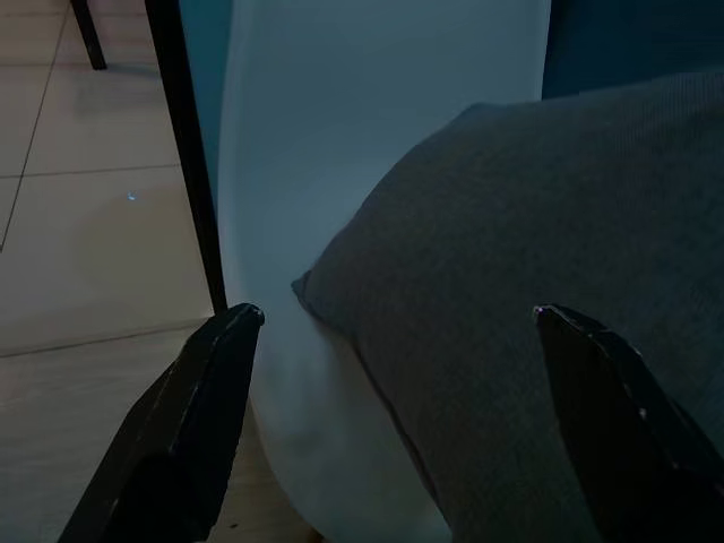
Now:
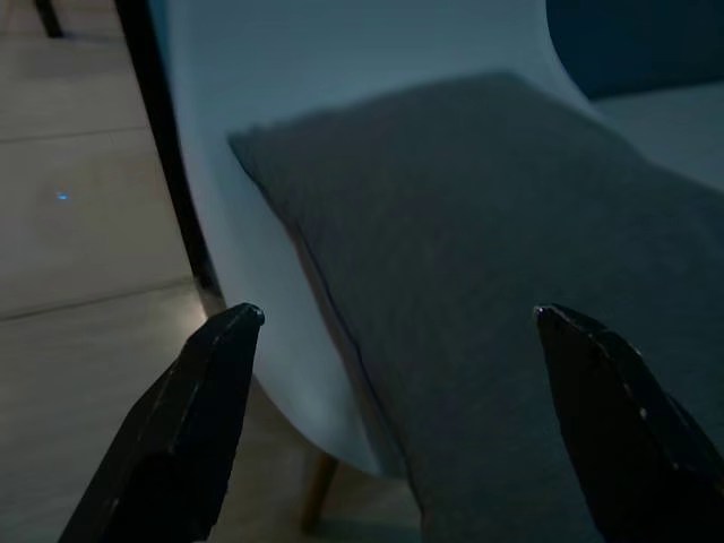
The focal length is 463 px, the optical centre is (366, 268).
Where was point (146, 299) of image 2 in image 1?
[173, 340]
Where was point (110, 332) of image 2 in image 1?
[140, 370]
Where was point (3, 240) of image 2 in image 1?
[48, 276]
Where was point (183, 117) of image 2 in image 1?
[223, 244]
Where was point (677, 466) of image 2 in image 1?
on the gripper
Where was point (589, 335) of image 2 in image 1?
on the gripper
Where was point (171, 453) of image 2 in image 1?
on the gripper
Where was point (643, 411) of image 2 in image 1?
on the gripper
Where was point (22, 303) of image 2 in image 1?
[62, 339]
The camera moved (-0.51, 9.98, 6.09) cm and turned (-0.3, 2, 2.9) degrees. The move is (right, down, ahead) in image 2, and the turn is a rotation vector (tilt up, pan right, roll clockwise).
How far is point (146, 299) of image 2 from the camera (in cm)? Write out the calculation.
Same point in image 1: (173, 340)
Lens distortion: small
With the camera's turn undone = (173, 340) rotated by (0.3, -2, -2.9) degrees = (158, 349)
Disparity in y = 349 - 299 = 50 px
Pixels from centre = 349 - 268 = 81 px
Depth = (focal length * move down - pixels from centre * move ahead) / disparity = (463 * 9.98 - 81 * 6.09) / 50 = (4620.74 - 493.29) / 50 = 4127.45 / 50 = 82.5 cm
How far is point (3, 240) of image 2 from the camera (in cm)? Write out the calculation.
Same point in image 1: (48, 276)
Lens distortion: small
With the camera's turn undone = (48, 276) rotated by (0.3, -2, -2.9) degrees = (24, 291)
Disparity in y = 291 - 240 = 51 px
Pixels from centre = 291 - 268 = 23 px
Depth = (focal length * move down - pixels from centre * move ahead) / disparity = (463 * 9.98 - 23 * 6.09) / 51 = (4620.74 - 140.07) / 51 = 4480.67 / 51 = 87.9 cm
